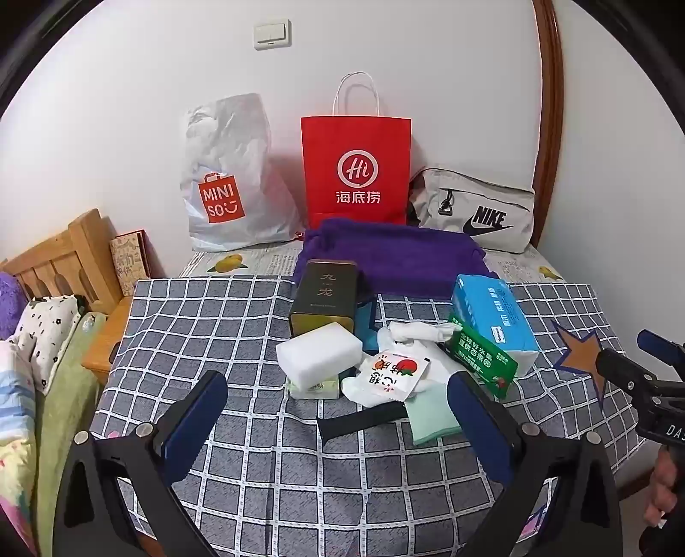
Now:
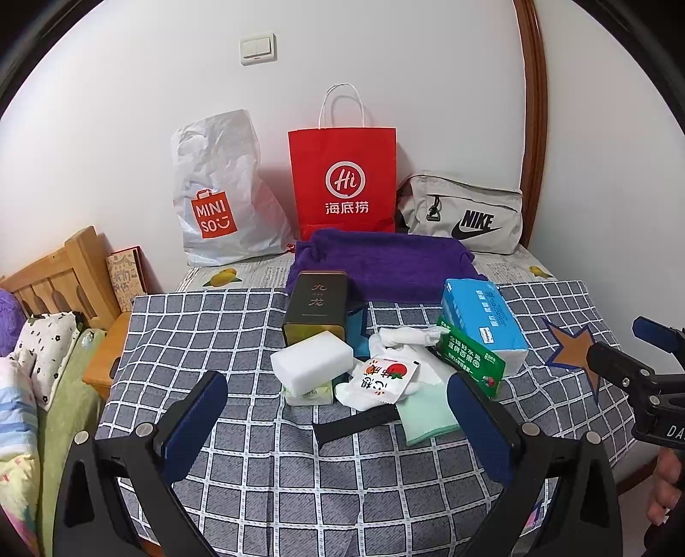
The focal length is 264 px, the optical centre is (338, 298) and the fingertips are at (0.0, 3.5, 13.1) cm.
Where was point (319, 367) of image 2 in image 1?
[326, 360]
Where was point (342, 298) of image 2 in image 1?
[352, 289]
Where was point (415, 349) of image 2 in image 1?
[426, 345]
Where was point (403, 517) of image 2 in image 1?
[406, 519]
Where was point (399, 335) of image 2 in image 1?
[410, 330]
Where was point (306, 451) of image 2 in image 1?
[309, 448]
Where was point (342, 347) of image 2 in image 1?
[350, 340]
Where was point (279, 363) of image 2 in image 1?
[285, 355]
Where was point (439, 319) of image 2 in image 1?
[451, 315]
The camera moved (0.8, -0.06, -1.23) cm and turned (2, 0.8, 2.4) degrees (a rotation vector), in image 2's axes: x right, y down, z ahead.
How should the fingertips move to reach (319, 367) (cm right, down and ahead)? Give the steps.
Same point in image 1: (326, 360)
Lens distortion: small
Corrected for the turn = (326, 360) rotated by (-2, -0.8, -2.4) degrees = (325, 370)
Parallax in x = 325 − 319 = 6 px, too small to triangulate
Depth ≈ 27.1 cm
Right of the camera ≈ -1.9 cm
Down from the camera ≈ 7.3 cm
From the fingertips = (right, down, depth) − fingertips = (-1.9, 7.3, 27.1) − (0.0, 3.5, 13.1) = (-1.9, 3.8, 14.0) cm
Would the fingertips close on that exact spot? no
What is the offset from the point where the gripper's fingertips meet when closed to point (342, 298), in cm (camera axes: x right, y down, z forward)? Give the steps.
Same point in image 1: (352, 289)
Lens distortion: small
Corrected for the turn = (352, 289) rotated by (-2, -0.8, -2.4) degrees = (348, 298)
Parallax in x = 348 − 342 = 6 px, too small to triangulate
Depth ≈ 35.5 cm
Right of the camera = (x − centre x) × depth ÷ focal length = (342 − 338) × 35.5 ÷ 264 = 0.5 cm
Down from the camera = (y − centre y) × depth ÷ focal length = (298 − 298) × 35.5 ÷ 264 = 0.0 cm
From the fingertips = (right, down, depth) − fingertips = (0.5, 0.0, 35.5) − (0.0, 3.5, 13.1) = (0.5, -3.5, 22.4) cm
Would the fingertips close on that exact spot? no
